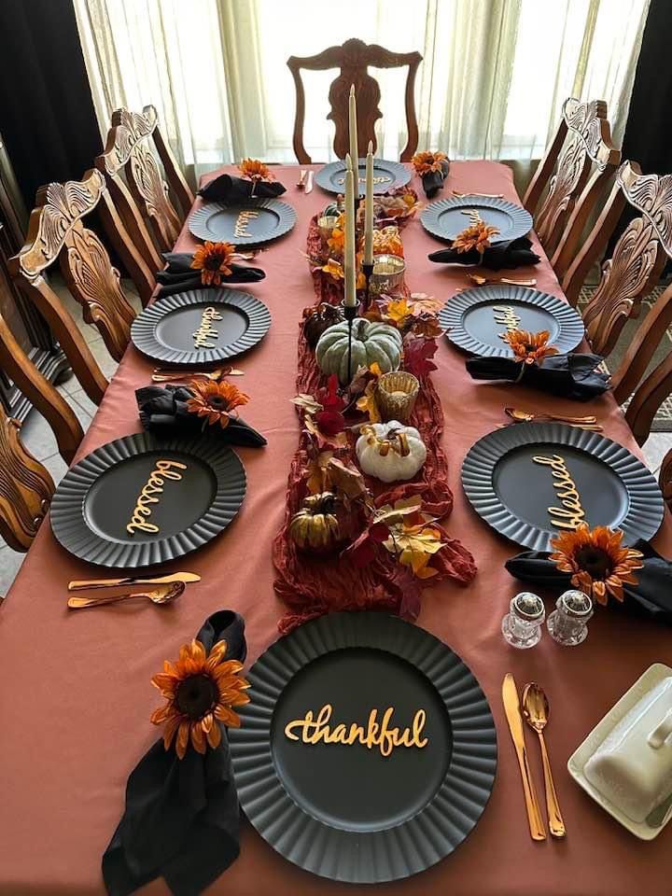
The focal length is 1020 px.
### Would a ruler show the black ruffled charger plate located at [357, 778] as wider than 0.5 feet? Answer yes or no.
yes

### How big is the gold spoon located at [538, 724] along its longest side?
0.6 feet

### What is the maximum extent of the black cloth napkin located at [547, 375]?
0.8 feet

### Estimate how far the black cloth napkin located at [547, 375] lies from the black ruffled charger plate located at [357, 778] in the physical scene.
2.7 feet

